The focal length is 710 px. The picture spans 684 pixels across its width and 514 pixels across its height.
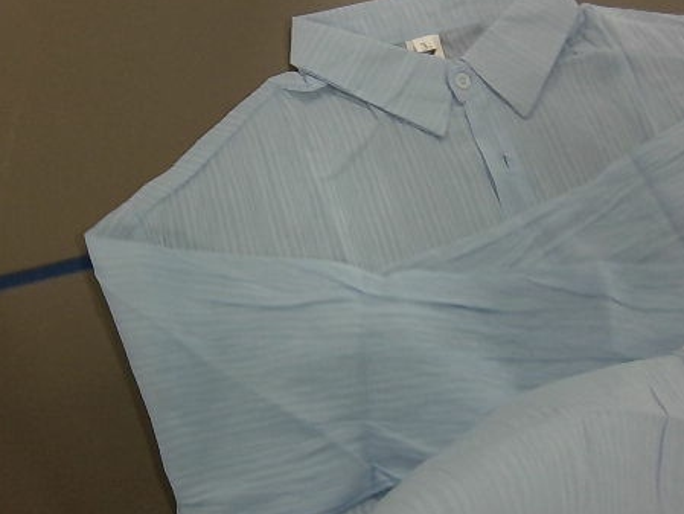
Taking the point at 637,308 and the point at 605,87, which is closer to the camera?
the point at 637,308

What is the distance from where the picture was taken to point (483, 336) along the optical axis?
462 mm

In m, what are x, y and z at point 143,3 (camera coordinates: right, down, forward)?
(-0.147, -0.187, 0.519)

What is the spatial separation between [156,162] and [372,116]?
155 millimetres

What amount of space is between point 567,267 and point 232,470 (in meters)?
0.255

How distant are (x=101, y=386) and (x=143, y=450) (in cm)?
4.8

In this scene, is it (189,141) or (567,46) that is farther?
(567,46)

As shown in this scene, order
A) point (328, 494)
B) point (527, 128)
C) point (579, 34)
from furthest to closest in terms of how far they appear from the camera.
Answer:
point (579, 34)
point (527, 128)
point (328, 494)

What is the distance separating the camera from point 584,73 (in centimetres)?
53.4

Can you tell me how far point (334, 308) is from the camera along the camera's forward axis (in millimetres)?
459

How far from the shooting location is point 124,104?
1.618 feet

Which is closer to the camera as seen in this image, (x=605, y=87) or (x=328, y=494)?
(x=328, y=494)

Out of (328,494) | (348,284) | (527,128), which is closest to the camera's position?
(328,494)

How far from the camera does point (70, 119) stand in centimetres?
48.6

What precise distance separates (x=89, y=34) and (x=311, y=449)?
0.333m

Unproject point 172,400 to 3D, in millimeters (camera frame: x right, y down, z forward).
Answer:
(-105, 89, 433)

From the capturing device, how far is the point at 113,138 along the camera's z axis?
0.485 m

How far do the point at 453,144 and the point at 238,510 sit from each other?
0.282m

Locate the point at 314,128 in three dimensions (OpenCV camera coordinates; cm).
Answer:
(-1.9, -9.0, 49.9)

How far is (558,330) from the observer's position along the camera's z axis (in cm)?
46.8

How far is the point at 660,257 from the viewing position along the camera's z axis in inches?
19.39

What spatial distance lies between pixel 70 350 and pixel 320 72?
25.8 centimetres

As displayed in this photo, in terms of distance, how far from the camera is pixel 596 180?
0.503 m
